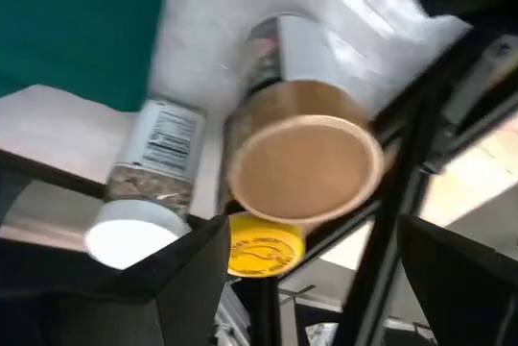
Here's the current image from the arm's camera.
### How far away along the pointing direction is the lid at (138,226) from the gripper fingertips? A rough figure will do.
3 centimeters.

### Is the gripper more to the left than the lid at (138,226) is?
No.

